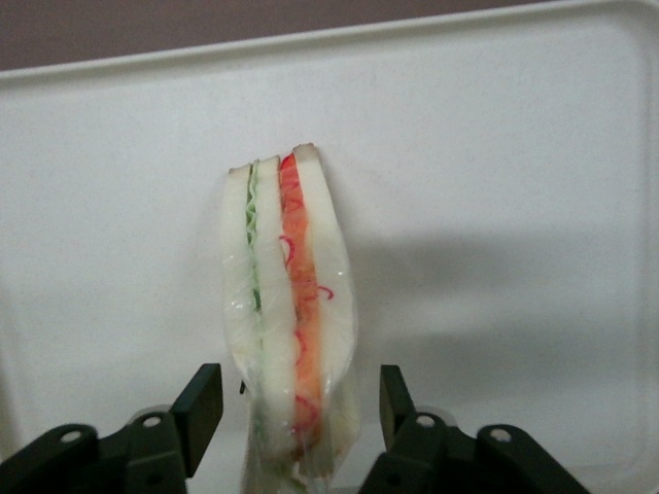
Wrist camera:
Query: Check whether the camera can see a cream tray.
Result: Yes.
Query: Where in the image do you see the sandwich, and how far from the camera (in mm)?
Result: (293, 300), 142 mm
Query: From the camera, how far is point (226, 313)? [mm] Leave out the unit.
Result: 143
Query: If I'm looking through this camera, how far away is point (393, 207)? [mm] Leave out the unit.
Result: 207
